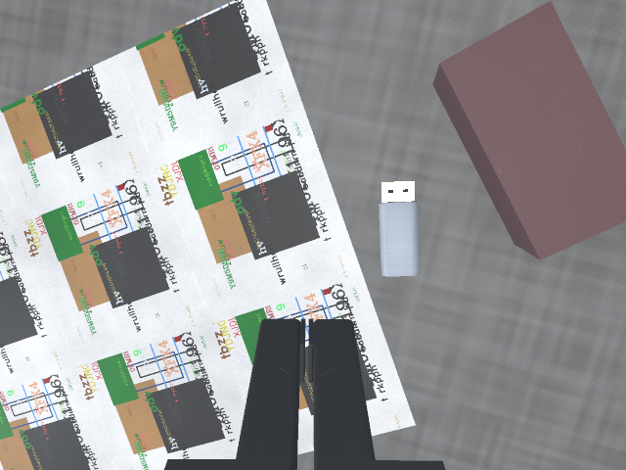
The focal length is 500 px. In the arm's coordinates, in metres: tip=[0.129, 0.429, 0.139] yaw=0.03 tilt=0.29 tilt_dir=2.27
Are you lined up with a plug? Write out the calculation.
Plug: pixel (399, 229)
Going straight down, the gripper lands at: (338, 283)
Offset right in the image ≈ 0.027 m
Offset up in the image ≈ 0.026 m
Image right, in the arm's axes = (cos(yaw), sin(yaw)) = (cos(0.03), sin(0.03)) = (1.000, 0.030)
Image up, in the arm's axes = (-sin(yaw), cos(yaw)) = (-0.030, 1.000)
Move = offset right × image right + offset up × image up = 0.027 × (1.000, 0.030) + 0.026 × (-0.030, 1.000) = (0.026, 0.027) m
Target = tip + move = (0.129, 0.429) + (0.026, 0.027) = (0.155, 0.456) m
Distance to move = √(0.026² + 0.027²) = 0.037 m
Lined up (within 0.02 m)? 0.037 ≥ 0.02, so no
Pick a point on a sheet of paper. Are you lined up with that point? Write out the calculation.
Sheet of paper: pixel (167, 252)
Going straight down, the gripper lands at: (338, 283)
Offset right in the image ≈ -0.085 m
Offset up in the image ≈ 0.011 m
Image right, in the arm's axes = (cos(yaw), sin(yaw)) = (cos(0.03), sin(0.03)) = (1.000, 0.030)
Image up, in the arm's axes = (-sin(yaw), cos(yaw)) = (-0.030, 1.000)
Move = offset right × image right + offset up × image up = -0.085 × (1.000, 0.030) + 0.011 × (-0.030, 1.000) = (-0.085, 0.008) m
Target = tip + move = (0.129, 0.429) + (-0.085, 0.008) = (0.044, 0.437) m
Distance to move = √((-0.085)² + 0.008²) = 0.085 m
Lined up (within 0.02 m)? 0.085 ≥ 0.02, so no
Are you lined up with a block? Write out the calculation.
Block: pixel (537, 133)
Going straight down, the gripper lands at: (338, 283)
Offset right in the image ≈ 0.072 m
Offset up in the image ≈ 0.064 m
Image right, in the arm's axes = (cos(yaw), sin(yaw)) = (cos(0.03), sin(0.03)) = (1.000, 0.030)
Image up, in the arm's axes = (-sin(yaw), cos(yaw)) = (-0.030, 1.000)
Move = offset right × image right + offset up × image up = 0.072 × (1.000, 0.030) + 0.064 × (-0.030, 1.000) = (0.070, 0.066) m
Target = tip + move = (0.129, 0.429) + (0.070, 0.066) = (0.199, 0.495) m
Distance to move = √(0.070² + 0.066²) = 0.096 m
Lined up (within 0.02 m)? 0.096 ≥ 0.02, so no
